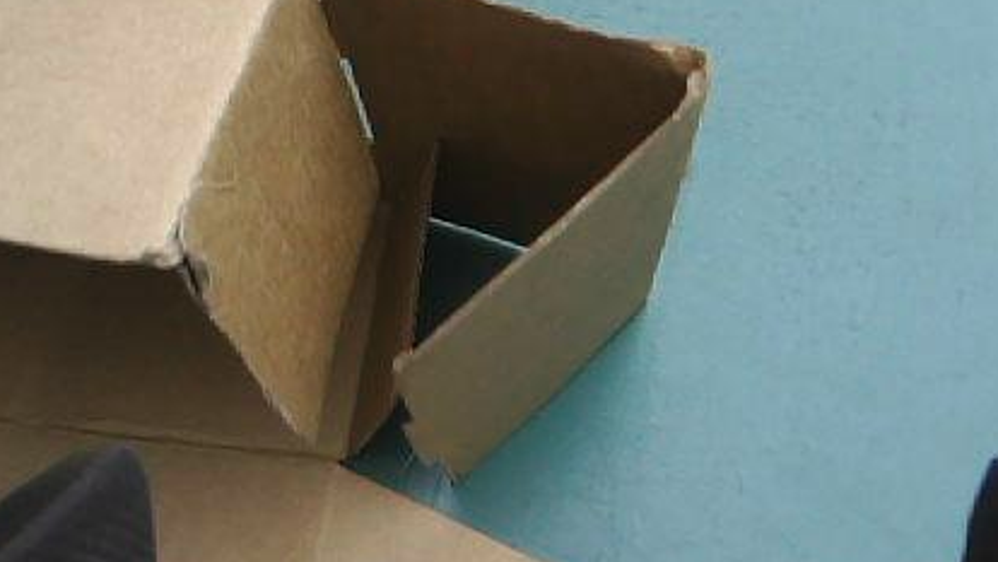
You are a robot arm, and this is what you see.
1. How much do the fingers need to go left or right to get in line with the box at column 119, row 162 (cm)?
left by 9.3 cm
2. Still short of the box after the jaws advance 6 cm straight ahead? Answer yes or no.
yes
